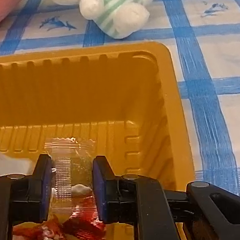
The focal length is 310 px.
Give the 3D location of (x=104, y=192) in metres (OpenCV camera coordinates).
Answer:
(-0.005, 0.024, 0.102)

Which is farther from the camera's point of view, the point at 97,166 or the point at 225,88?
the point at 225,88

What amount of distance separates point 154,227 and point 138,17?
0.955 ft

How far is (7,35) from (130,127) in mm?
259

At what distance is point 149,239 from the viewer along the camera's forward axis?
0.067m

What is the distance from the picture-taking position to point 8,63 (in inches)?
9.78

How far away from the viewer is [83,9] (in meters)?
0.337

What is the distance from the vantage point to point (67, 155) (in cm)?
13.2

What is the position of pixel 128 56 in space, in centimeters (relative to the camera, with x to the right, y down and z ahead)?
(0.7, -4.9, 24.4)

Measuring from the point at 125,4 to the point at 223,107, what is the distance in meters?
0.159

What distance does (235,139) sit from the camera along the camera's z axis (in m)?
0.260

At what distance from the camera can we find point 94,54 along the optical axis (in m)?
0.245

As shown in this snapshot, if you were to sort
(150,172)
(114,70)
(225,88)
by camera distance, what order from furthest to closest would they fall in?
(225,88) → (114,70) → (150,172)

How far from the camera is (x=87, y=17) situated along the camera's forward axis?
341 millimetres

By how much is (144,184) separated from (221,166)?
16.6 centimetres

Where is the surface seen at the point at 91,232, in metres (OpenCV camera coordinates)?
(-0.017, 0.077, 0.205)

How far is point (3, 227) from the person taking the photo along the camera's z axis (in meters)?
0.066

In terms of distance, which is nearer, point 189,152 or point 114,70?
point 189,152

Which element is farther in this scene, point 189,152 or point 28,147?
point 28,147

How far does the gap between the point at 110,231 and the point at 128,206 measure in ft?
0.421

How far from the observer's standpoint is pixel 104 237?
20.7 cm

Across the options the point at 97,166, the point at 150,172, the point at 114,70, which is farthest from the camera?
the point at 114,70
